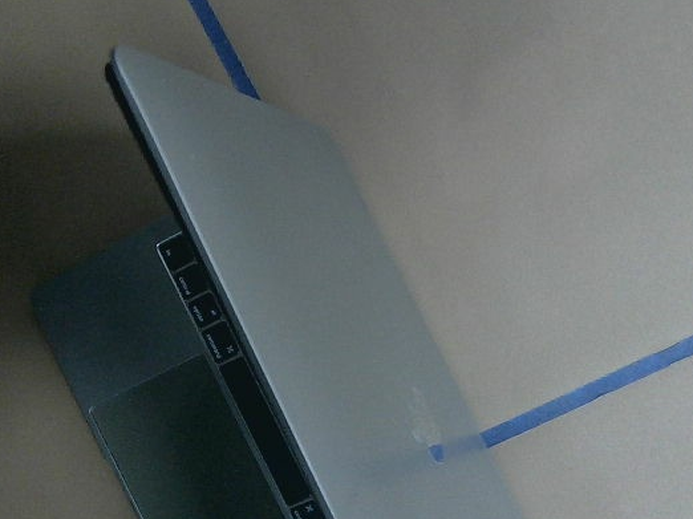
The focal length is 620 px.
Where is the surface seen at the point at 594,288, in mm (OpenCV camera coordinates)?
(137, 16, 346)

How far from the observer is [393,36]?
35.5 cm

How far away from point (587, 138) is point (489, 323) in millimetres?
115

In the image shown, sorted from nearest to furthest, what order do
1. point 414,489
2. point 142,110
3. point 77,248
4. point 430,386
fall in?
point 142,110
point 414,489
point 430,386
point 77,248

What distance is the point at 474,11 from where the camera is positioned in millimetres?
349

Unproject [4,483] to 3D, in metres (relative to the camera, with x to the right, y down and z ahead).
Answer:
(-0.228, 0.150, 0.401)

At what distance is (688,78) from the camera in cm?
33.5

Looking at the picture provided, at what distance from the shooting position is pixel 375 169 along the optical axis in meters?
0.360

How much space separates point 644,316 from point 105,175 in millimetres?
327

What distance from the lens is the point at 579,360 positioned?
349mm

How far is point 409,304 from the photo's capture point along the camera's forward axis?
341 mm

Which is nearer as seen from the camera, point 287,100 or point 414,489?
point 414,489

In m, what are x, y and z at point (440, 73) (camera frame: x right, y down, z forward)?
(0.052, -0.104, 0.353)

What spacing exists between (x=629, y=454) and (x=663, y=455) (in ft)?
0.058

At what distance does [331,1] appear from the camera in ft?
1.178

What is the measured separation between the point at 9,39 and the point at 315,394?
0.344 metres

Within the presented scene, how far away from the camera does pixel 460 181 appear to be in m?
0.354

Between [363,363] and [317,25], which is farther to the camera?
[317,25]

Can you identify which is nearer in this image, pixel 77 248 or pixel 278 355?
pixel 278 355

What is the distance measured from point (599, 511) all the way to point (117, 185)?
34.5 cm

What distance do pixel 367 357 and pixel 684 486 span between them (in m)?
0.232

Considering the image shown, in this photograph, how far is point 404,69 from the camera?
35.5 cm

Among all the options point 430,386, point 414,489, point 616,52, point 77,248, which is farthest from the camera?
point 77,248
